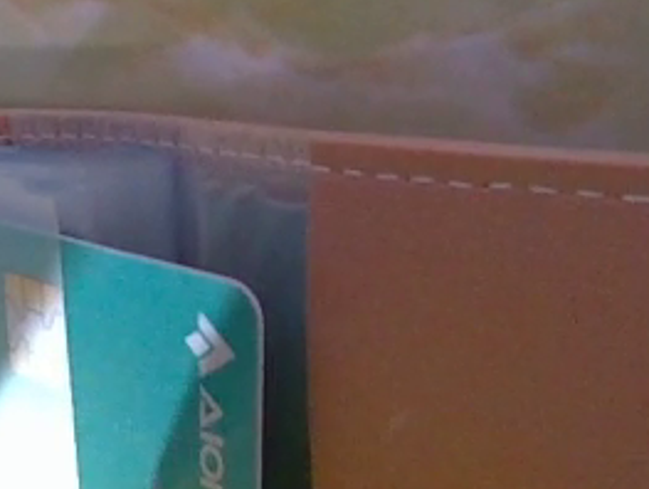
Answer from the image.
the surface at column 546, row 475 z-depth (cm): 7.9
the surface at column 238, row 151 camera distance (cm): 9.2
spatial distance the surface at column 238, row 151 to the surface at column 613, row 349 (cm): 3.7
farther from camera (the surface at column 470, row 16 vs the surface at column 8, row 100): surface at column 8, row 100
depth of the surface at column 613, row 349 (cm): 7.6
straight-line distance the surface at column 8, row 100 to the surface at column 628, row 48 (cm): 6.7
the surface at column 252, row 179 z-depth (cm): 9.1
